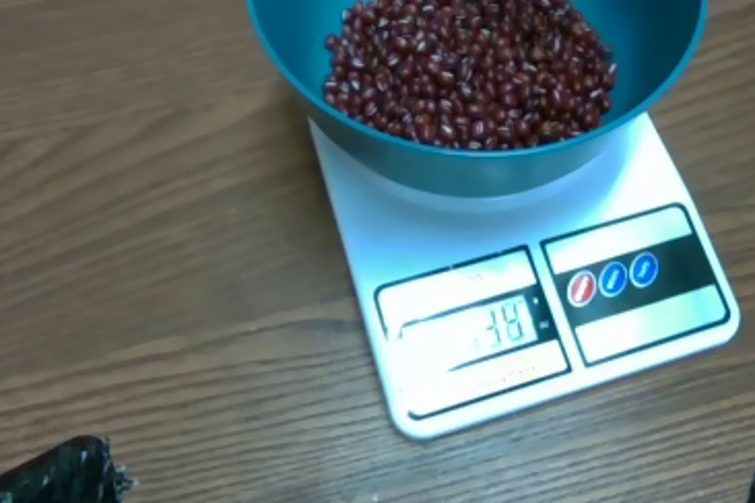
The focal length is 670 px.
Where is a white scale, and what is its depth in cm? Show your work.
Position in the image: (547, 289)
Edge pixels: (355, 285), (688, 194)
Apparent size = sqrt((688 - 355)**2 + (285 - 194)**2) = 345 px
Physical size ~ 15.1 cm
Distance from the camera = focal length * physical size / apparent size = 670 * 15.1 / 345 = 29.3 cm
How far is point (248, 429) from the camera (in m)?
0.270
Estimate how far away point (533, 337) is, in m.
0.273
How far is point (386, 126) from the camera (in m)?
0.273
